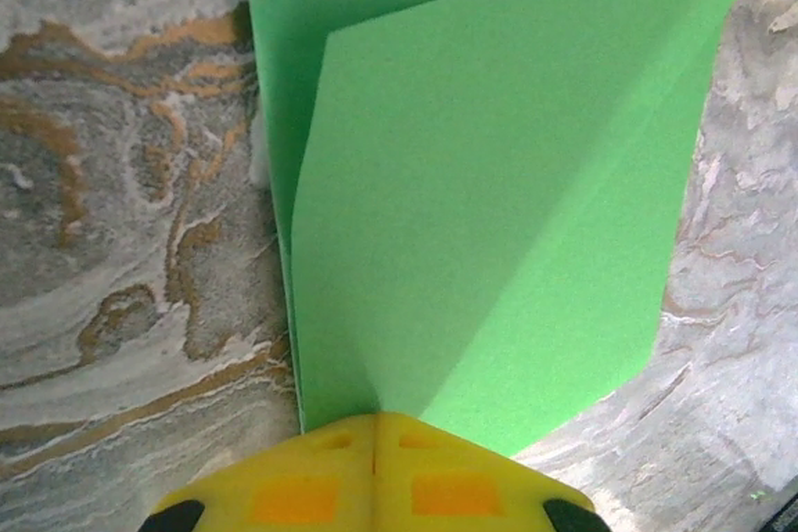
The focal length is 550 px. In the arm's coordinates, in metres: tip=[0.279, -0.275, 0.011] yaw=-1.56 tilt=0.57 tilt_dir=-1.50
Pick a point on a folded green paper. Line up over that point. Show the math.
Folded green paper: at (507, 184)
Where the gripper would land: (367, 443)
Gap right in the picture ≈ 0.025 m
Gap up in the picture ≈ 0.043 m
Picture right, in the arm's axes = (cos(yaw), sin(yaw)) = (cos(-1.56), sin(-1.56)) = (0.011, -1.000)
Picture up, in the arm's axes = (-sin(yaw), cos(yaw)) = (1.000, 0.011)
Move = gap right · picture right + gap up · picture up = 0.025 · (0.011, -1.000) + 0.043 · (1.000, 0.011) = (0.043, -0.025) m
Target = tip + move = (0.279, -0.275) + (0.043, -0.025) = (0.322, -0.300) m
Distance to move = √(0.043² + (-0.025)²) = 0.050 m
Lined up already (within 0.02 m)? 0.050 ≥ 0.02, so no
